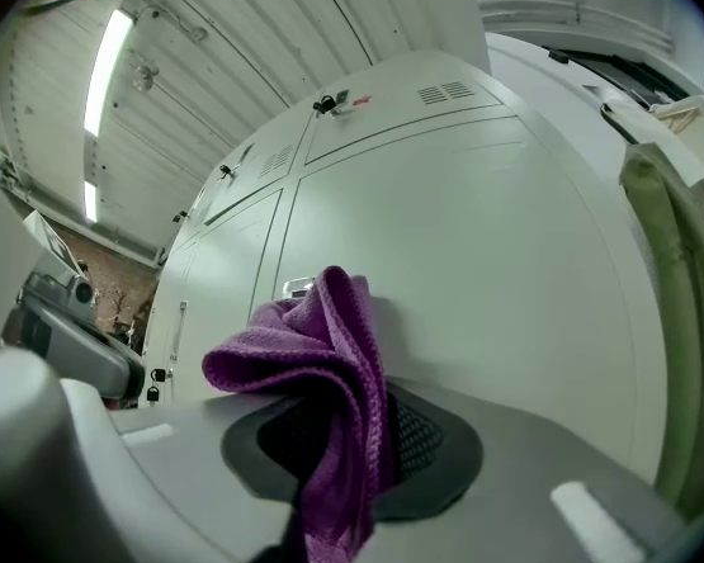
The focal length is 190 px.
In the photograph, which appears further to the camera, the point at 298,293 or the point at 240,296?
the point at 240,296

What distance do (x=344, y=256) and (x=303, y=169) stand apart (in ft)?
0.571

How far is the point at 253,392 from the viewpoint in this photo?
0.075 metres

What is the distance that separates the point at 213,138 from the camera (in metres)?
1.389

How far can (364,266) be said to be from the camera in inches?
5.57

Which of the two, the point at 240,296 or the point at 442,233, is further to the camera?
the point at 240,296

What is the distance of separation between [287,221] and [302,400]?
0.190 m

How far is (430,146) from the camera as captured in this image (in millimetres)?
155

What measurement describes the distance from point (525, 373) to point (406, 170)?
0.583 feet

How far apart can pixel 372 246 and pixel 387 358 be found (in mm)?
81

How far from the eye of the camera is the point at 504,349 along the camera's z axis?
83mm

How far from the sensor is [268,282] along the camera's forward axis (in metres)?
0.188

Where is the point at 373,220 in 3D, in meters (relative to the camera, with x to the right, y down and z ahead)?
(0.018, -0.051, 0.154)

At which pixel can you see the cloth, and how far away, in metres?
(327, 356), 0.082 metres

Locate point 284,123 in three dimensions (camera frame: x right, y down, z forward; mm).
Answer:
(-179, -413, 406)

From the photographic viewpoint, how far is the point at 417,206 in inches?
5.47

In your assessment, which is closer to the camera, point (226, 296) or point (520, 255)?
point (520, 255)

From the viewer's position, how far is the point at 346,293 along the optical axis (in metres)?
0.103

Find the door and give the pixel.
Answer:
[490, 254]
